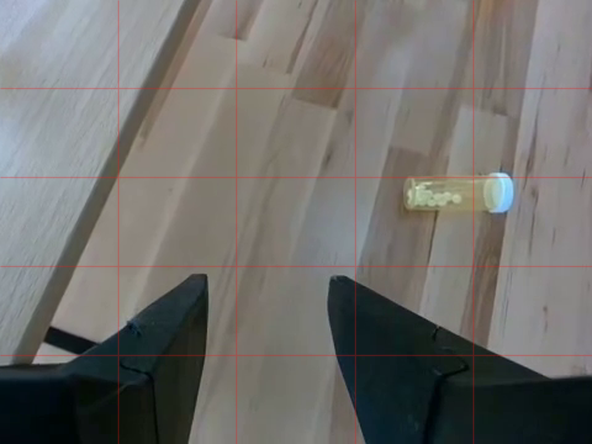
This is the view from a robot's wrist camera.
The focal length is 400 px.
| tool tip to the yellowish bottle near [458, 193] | 227 mm |
